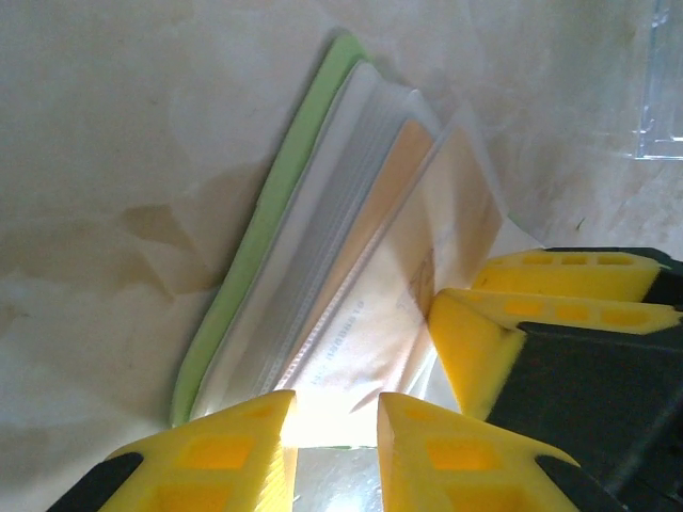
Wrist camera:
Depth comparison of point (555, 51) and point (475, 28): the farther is point (555, 51).
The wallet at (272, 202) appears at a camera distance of 0.097 m.
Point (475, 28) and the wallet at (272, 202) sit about 0.085 m from each other.
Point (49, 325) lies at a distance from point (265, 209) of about 0.048 m.
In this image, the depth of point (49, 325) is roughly 0.075 m.
